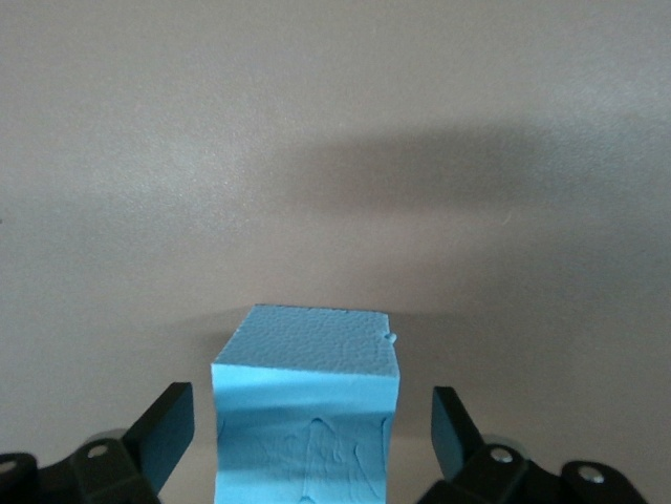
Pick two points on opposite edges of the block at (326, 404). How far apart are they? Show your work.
True size ≈ 5.3 cm
Edge pixels: (215, 404), (395, 404)
Apparent size = 395 - 215 = 180 px
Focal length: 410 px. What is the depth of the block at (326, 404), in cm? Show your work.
Depth = focal length × true size / apparent size = 410 × 5.3 / 180 = 12.1 cm
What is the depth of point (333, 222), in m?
0.168
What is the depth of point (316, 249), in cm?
17.0
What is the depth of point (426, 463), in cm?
18.8
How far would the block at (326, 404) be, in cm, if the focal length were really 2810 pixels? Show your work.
Depth = focal length × true size / apparent size = 2810 × 5.3 / 180 = 82.7 cm
